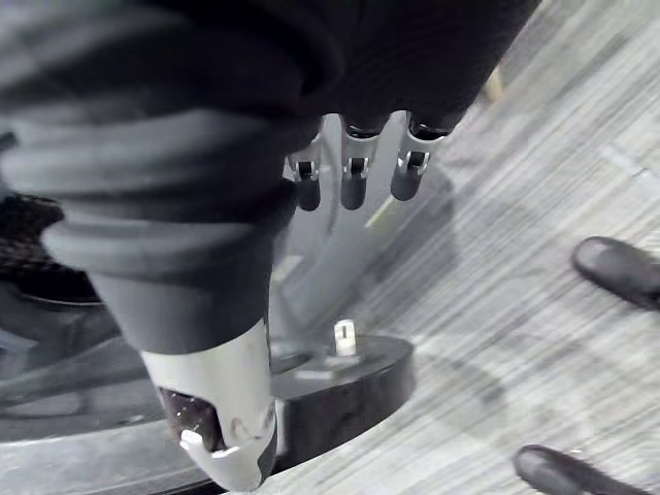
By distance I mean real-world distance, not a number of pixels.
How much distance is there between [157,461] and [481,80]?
197 millimetres

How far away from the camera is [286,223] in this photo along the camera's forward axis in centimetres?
6.5

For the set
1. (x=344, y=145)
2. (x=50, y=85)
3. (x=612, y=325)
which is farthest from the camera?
(x=612, y=325)

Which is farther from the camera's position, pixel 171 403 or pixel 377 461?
pixel 377 461

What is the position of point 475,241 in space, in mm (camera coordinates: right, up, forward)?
(275, 31, 559)

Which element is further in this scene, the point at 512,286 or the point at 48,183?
the point at 512,286

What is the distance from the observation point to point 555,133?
0.500 m

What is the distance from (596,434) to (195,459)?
1.998ft

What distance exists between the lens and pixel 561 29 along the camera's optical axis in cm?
49.6

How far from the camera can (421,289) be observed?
2.000ft

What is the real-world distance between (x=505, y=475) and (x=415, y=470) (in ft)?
0.513

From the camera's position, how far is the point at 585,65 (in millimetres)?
479

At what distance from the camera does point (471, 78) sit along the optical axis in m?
0.079

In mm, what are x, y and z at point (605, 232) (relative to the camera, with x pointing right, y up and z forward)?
(423, 39, 462)

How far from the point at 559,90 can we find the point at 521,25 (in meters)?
0.586

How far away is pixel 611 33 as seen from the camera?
46.0 cm

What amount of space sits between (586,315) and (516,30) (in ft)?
1.803

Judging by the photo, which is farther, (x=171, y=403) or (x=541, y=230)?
(x=541, y=230)

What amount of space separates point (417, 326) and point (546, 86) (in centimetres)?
46.4

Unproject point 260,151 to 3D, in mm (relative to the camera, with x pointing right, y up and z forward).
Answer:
(-10, 17, 49)

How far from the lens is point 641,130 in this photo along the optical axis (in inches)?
17.38

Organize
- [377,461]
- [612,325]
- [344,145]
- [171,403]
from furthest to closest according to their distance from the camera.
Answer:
1. [377,461]
2. [612,325]
3. [344,145]
4. [171,403]

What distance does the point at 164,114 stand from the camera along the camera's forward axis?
4.1 centimetres
